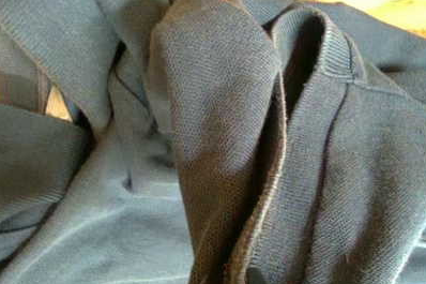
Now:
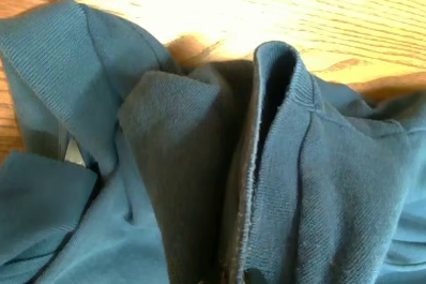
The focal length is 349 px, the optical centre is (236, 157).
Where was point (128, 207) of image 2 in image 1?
[127, 172]
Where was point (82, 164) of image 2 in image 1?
[69, 119]
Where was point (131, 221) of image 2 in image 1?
[130, 188]
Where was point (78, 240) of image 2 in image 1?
[65, 211]
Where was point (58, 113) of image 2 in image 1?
[30, 50]
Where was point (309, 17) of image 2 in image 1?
out of view
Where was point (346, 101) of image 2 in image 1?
[395, 50]
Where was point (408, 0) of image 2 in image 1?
out of view
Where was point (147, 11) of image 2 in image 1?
out of view
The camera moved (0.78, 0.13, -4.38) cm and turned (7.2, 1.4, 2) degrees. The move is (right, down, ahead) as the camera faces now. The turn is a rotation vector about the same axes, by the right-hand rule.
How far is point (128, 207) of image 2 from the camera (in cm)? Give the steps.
Same point in image 1: (127, 172)
Lens distortion: small
Corrected for the turn = (127, 172) rotated by (-7.2, -1.4, -2) degrees = (117, 221)
Parallax in y = 221 - 207 = 14 px
Pixels from centre = 221 - 157 = 64 px
Depth = (focal length * move down - pixels from centre * move ahead) / parallax = (349 * 0.13 - 64 * (-4.38)) / 14 = (45.37 - (-280.32)) / 14 = 325.69 / 14 = 23.3 cm
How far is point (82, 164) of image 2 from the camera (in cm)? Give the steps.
Same point in image 1: (69, 119)
Lens distortion: small
Corrected for the turn = (69, 119) rotated by (-7.2, -1.4, -2) degrees = (59, 169)
Parallax in x = 59 - 82 = -23 px
Pixels from centre = 59 - 236 = -177 px
Depth = (focal length * move right - pixels from centre * move ahead) / parallax = (349 * 0.78 - (-177) * (-4.38)) / (-23) = (272.22 - 775.26) / (-23) = -503.04 / (-23) = 21.9 cm
